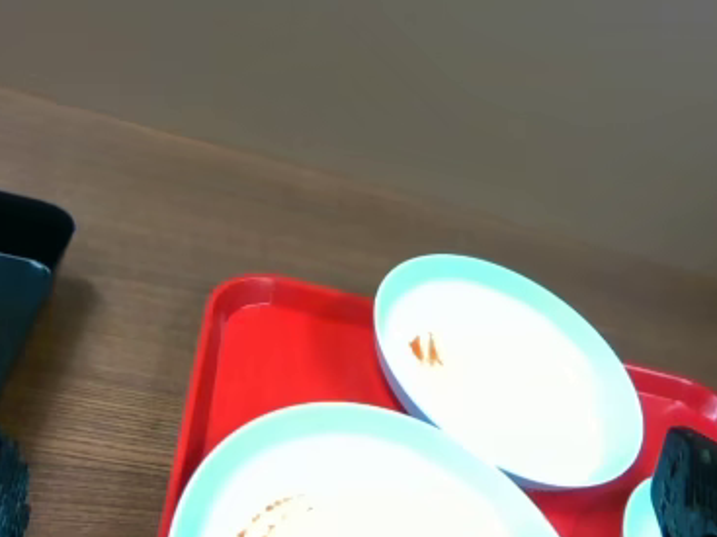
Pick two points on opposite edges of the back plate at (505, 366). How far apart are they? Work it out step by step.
True size: about 18.4 cm
Opposite edges: (379, 286), (638, 454)
Size in pixels = sqrt((638 - 379)^2 + (454 - 286)^2) = 309 px
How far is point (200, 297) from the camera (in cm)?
40.3
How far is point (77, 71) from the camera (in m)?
0.56
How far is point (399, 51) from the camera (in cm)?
57.3
